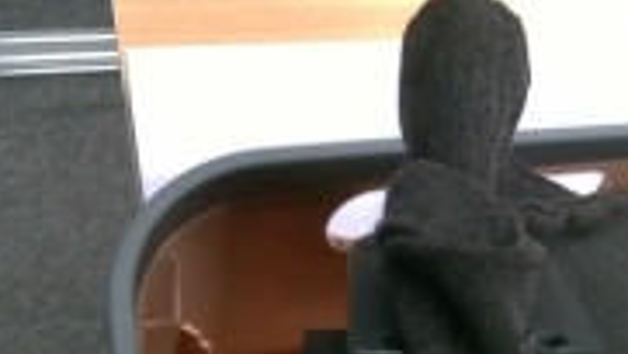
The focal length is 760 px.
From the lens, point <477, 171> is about 11.1 centimetres away.
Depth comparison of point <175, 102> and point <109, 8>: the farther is point <109, 8>.
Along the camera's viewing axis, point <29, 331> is 89.4 centimetres out.
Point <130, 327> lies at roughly 14.3 centimetres from the camera.
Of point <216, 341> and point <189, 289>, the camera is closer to point <189, 289>.
